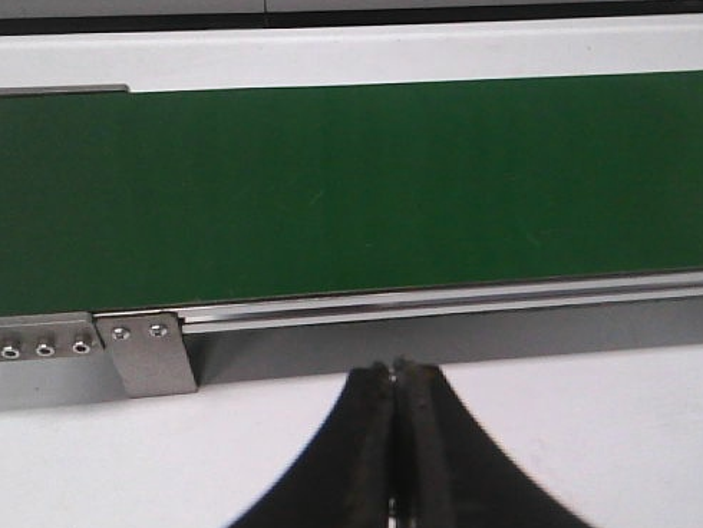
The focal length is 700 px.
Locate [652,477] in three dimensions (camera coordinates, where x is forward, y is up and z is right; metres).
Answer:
(0.337, -0.103, 0.145)

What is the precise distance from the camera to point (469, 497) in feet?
0.244

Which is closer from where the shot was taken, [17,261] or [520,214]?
[17,261]

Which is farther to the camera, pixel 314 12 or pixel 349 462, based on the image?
pixel 314 12

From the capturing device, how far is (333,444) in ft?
0.297

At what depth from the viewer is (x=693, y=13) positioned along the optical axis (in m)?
0.595

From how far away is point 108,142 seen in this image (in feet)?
1.237

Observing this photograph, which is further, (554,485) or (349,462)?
(554,485)

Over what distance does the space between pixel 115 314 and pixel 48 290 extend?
0.033 metres

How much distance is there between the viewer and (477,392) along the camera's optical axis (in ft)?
1.201

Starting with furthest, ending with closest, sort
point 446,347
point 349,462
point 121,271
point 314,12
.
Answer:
point 314,12
point 446,347
point 121,271
point 349,462

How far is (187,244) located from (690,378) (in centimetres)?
27.1

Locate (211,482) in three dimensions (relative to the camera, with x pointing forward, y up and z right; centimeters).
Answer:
(33.5, -10.2, -6.5)

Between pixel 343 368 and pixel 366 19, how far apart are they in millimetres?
325

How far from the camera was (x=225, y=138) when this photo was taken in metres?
0.381

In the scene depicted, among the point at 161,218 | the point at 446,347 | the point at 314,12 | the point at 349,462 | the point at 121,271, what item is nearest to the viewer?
the point at 349,462

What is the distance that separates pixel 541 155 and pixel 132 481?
0.262 meters

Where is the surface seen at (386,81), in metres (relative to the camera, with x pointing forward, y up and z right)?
(0.526, 0.137, 0.026)

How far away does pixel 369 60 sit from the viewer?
54.0 cm

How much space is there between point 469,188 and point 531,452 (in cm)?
13.6

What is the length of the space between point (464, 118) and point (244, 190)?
13.1 cm

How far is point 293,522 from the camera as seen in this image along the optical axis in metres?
0.071

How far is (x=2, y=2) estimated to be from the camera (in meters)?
0.538
